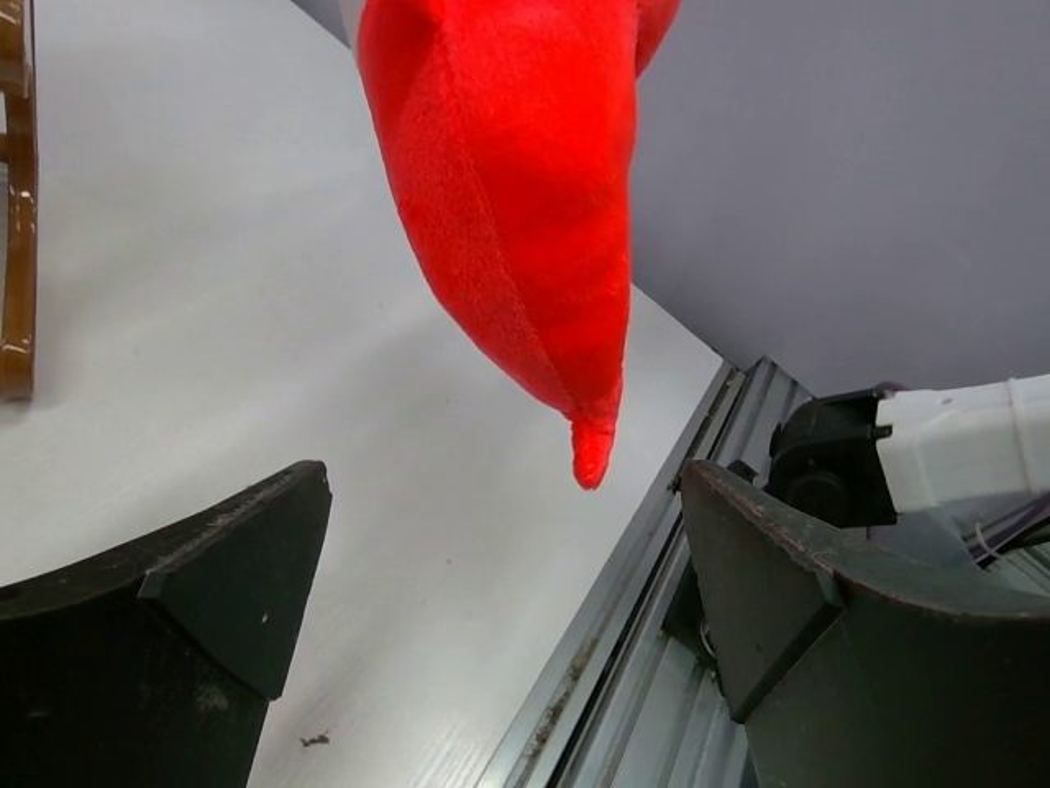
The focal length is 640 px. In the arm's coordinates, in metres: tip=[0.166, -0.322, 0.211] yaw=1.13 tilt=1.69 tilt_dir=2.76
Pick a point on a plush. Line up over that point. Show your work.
Plush: pixel (501, 99)
Spot straight below the gripper: (301, 745)
Gap right in the image ≈ -0.031 m, ignoring height (the point only appears right of the landing spot because of the viewpoint)
Gap up in the image ≈ 0.047 m
Image right, in the arm's axes = (cos(yaw), sin(yaw)) = (cos(1.13), sin(1.13)) = (0.427, 0.904)
Image up, in the arm's axes = (-sin(yaw), cos(yaw)) = (-0.904, 0.427)
Move = gap right × image right + gap up × image up = -0.031 × (0.427, 0.904) + 0.047 × (-0.904, 0.427) = (-0.056, -0.008) m
Goal = tip + move = (0.166, -0.322) + (-0.056, -0.008) = (0.110, -0.330) m
Length of the move = √((-0.056)² + (-0.008)²) = 0.057 m
Already lined up (within 0.02 m)? 0.057 ≥ 0.02, so no
